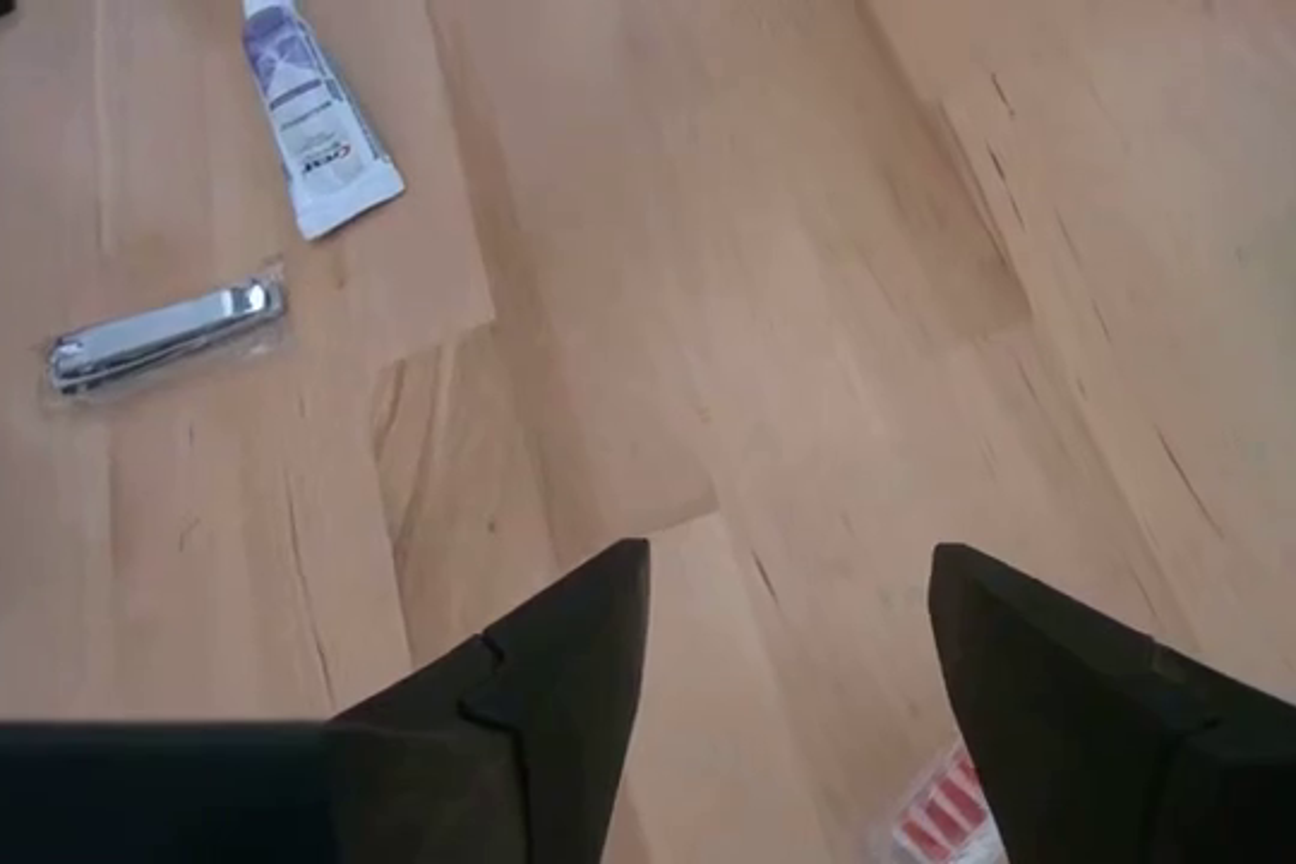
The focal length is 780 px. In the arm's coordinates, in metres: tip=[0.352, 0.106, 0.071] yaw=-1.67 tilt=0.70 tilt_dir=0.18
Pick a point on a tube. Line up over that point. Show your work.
Tube: pixel (320, 109)
Spot straight below the gripper: (858, 616)
Offset right in the picture ≈ -0.166 m
Offset up in the picture ≈ 0.165 m
Picture right, in the arm's axes = (cos(yaw), sin(yaw)) = (cos(-1.67), sin(-1.67)) = (-0.099, -0.995)
Picture up, in the arm's axes = (-sin(yaw), cos(yaw)) = (0.995, -0.099)
Move = offset right × picture right + offset up × picture up = -0.166 × (-0.099, -0.995) + 0.165 × (0.995, -0.099) = (0.181, 0.149) m
New position = tip + move = (0.352, 0.106) + (0.181, 0.149) = (0.533, 0.255) m
Length of the move = √(0.181² + 0.149²) = 0.234 m
Lined up to begin with (within 0.02 m)? 0.234 ≥ 0.02, so no
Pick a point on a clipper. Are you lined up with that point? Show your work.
Clipper: pixel (166, 337)
Spot straight below the gripper: (858, 616)
Offset right in the picture ≈ -0.210 m
Offset up in the picture ≈ 0.089 m
Picture right, in the arm's axes = (cos(yaw), sin(yaw)) = (cos(-1.67), sin(-1.67)) = (-0.099, -0.995)
Picture up, in the arm's axes = (-sin(yaw), cos(yaw)) = (0.995, -0.099)
Move = offset right × picture right + offset up × picture up = -0.210 × (-0.099, -0.995) + 0.089 × (0.995, -0.099) = (0.109, 0.200) m
New position = tip + move = (0.352, 0.106) + (0.109, 0.200) = (0.461, 0.306) m
Length of the move = √(0.109² + 0.200²) = 0.228 m
Lined up (within 0.02 m)? 0.228 ≥ 0.02, so no
